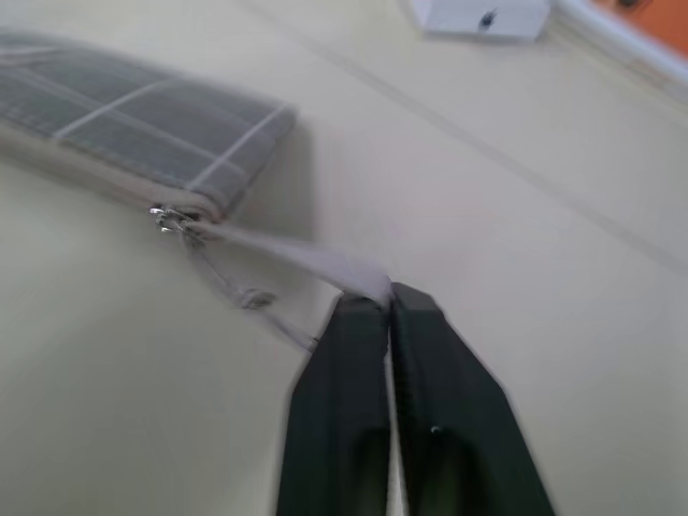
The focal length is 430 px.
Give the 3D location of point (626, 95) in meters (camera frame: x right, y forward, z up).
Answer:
(0.222, 0.325, 0.126)

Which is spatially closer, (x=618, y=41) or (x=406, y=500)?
(x=406, y=500)

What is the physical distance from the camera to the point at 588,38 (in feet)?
1.092

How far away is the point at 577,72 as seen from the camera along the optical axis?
13.03 inches

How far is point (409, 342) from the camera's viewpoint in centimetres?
7.1

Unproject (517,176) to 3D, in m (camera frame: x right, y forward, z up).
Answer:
(0.105, 0.249, 0.048)

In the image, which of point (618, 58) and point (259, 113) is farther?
point (618, 58)

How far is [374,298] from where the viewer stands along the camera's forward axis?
8.3 centimetres

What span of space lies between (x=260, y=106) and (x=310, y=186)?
0.044m

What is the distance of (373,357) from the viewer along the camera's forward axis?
0.220 feet

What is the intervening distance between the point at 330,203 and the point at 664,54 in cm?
29.4

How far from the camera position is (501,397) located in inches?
2.56

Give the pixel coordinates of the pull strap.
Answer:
[290,259]

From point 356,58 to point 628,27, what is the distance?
0.212 metres

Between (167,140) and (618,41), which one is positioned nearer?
(167,140)

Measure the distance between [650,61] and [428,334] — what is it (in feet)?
1.193

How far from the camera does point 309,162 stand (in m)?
0.222

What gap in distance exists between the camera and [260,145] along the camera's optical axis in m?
0.177
